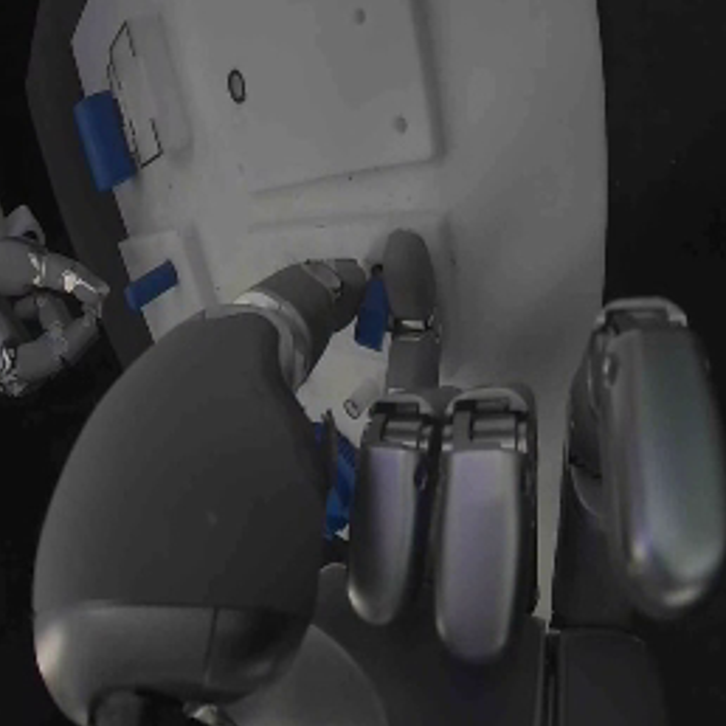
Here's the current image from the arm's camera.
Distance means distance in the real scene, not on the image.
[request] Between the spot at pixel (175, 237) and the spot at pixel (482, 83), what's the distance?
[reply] 20.2cm
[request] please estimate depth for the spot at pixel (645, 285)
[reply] 9.6cm
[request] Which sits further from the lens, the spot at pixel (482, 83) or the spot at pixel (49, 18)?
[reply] the spot at pixel (49, 18)
